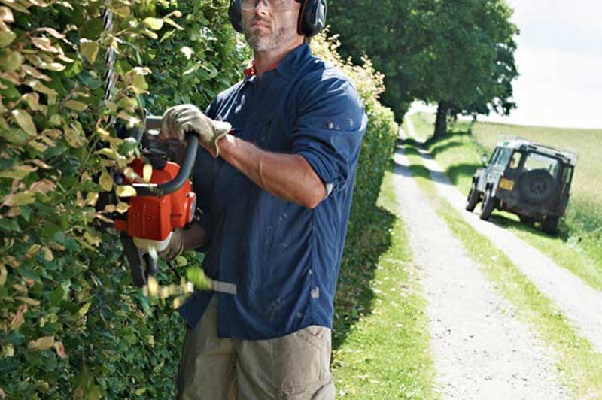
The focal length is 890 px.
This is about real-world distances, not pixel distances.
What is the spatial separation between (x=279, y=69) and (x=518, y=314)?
8.75 metres

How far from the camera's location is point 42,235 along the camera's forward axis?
7.39 ft

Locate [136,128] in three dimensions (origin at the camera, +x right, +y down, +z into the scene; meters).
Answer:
(-0.47, -0.20, 2.53)

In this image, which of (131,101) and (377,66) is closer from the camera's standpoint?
(131,101)

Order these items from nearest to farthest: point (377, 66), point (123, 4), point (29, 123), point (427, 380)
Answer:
1. point (29, 123)
2. point (123, 4)
3. point (427, 380)
4. point (377, 66)

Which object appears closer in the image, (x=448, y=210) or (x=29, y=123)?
(x=29, y=123)

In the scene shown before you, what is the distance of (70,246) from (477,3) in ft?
158

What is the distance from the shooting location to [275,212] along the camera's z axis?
121 inches

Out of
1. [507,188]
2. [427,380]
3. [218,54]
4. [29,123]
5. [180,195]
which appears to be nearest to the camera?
[29,123]

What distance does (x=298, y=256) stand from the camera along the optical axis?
3.09m

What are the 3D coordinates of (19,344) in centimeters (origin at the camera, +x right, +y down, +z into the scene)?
(-75, 39, 238)

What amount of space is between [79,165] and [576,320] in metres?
10.7

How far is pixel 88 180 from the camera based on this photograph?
2.38m

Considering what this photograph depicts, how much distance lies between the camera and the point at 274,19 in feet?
10.5

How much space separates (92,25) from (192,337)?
4.53ft

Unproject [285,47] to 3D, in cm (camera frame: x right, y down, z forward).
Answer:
(-6, -56, 325)

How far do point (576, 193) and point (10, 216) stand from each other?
114 ft

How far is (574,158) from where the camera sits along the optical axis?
23.2m

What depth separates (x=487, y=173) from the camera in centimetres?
2447

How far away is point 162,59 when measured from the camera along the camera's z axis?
3.66 metres

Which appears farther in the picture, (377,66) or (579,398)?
(377,66)

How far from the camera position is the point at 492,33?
50438mm

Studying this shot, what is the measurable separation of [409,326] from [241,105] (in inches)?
264
